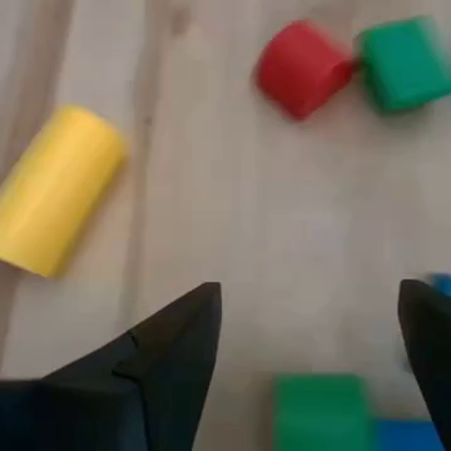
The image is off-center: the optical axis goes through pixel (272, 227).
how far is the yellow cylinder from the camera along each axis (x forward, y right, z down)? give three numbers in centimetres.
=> [14.1, -8.7, 0.1]
